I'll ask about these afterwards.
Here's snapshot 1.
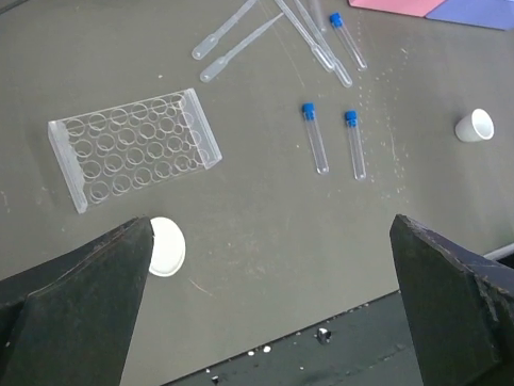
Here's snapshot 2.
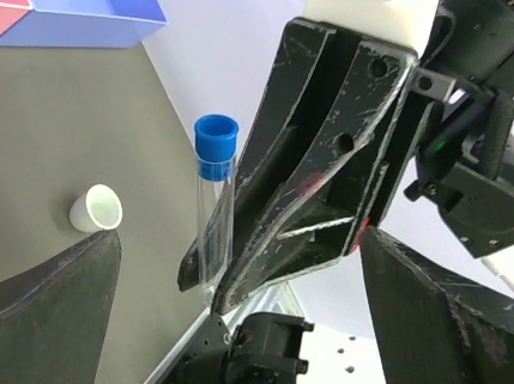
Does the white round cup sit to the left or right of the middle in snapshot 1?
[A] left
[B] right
[B]
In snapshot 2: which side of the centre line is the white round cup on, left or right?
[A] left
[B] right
[A]
